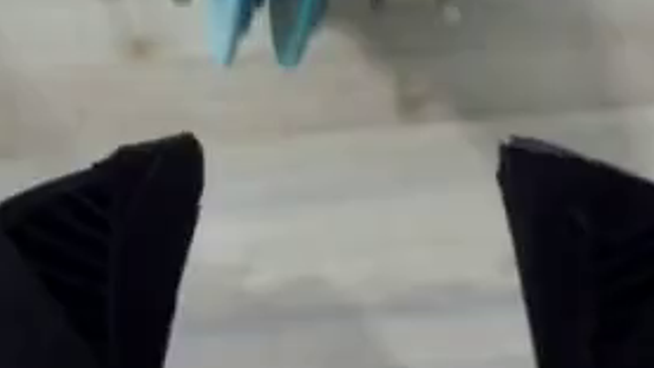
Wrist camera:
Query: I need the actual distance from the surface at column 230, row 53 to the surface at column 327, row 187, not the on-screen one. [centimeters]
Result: 15.3cm
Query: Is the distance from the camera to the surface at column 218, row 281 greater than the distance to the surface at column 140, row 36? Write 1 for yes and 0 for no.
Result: 1
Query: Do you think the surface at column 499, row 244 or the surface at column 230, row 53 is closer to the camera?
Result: the surface at column 230, row 53
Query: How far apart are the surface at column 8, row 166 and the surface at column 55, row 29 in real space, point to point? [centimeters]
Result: 7.6cm
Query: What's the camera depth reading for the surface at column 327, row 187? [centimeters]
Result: 43.2cm
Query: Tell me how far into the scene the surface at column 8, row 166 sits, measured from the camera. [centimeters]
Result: 42.3cm
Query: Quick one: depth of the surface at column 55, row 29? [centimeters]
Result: 39.0cm
